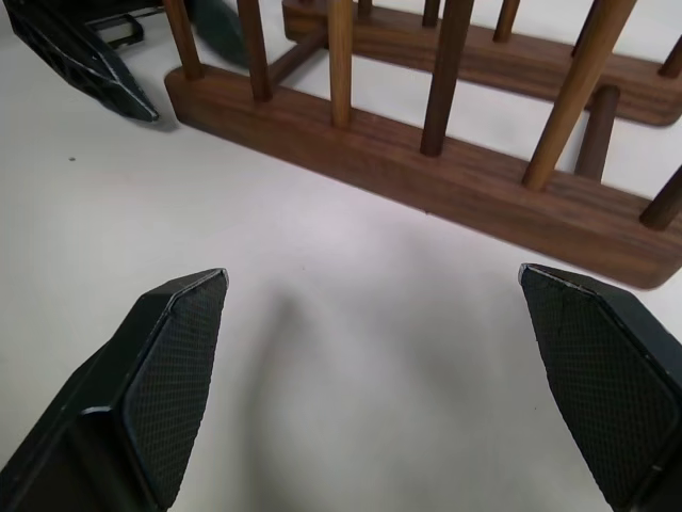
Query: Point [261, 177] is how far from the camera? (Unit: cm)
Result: 17.9 cm.
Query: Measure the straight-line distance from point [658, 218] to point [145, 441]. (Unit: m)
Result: Estimated: 0.150 m.
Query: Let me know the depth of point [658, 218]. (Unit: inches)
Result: Roughly 5.1 in.
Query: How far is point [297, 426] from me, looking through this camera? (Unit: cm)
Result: 11.4 cm from the camera.
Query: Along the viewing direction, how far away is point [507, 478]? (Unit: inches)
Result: Close to 4.0 in.
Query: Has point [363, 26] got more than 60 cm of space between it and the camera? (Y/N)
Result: N
